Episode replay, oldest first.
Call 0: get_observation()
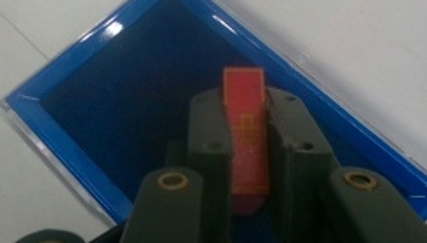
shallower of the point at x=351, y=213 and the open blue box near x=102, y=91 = the point at x=351, y=213
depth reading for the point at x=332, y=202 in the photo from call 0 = 7 cm
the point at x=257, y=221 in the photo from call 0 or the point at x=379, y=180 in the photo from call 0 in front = the point at x=379, y=180 in the photo from call 0
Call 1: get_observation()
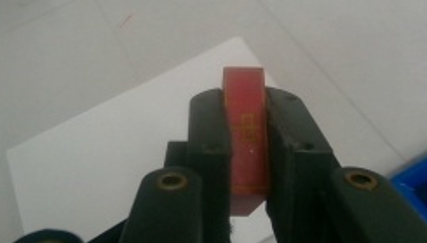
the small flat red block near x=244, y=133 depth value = 10 cm
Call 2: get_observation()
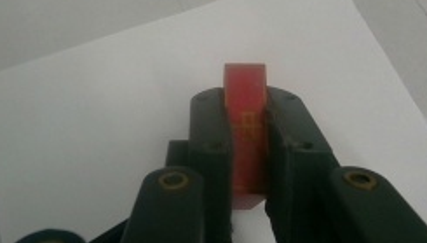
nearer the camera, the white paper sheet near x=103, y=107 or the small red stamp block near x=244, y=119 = the small red stamp block
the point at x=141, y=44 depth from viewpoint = 14 cm
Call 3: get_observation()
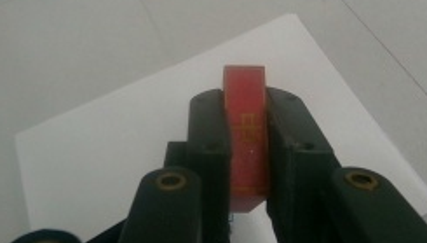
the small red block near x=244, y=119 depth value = 10 cm
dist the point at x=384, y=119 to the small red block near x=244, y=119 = 9 cm
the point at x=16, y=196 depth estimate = 17 cm
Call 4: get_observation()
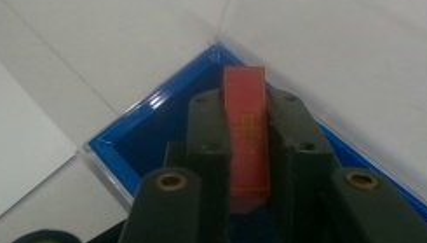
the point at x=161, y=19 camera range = 23 cm
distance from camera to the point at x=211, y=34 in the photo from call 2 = 15 cm
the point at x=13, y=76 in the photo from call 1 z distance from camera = 23 cm
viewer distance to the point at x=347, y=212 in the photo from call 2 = 6 cm
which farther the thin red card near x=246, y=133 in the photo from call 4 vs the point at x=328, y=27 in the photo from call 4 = the point at x=328, y=27 in the photo from call 4
